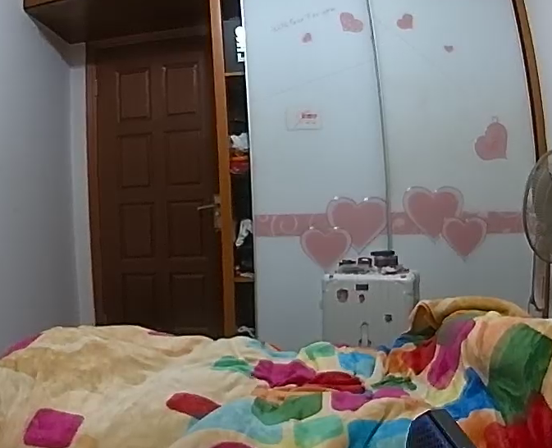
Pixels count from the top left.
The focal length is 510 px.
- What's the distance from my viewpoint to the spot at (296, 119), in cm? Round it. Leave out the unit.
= 229
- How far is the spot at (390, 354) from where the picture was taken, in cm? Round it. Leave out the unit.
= 122
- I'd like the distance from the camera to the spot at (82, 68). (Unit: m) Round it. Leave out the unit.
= 2.92
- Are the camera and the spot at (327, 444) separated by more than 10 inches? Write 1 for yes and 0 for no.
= 1
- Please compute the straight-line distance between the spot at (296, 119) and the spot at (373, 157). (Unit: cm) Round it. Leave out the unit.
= 39
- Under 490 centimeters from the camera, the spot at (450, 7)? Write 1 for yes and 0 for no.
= 1
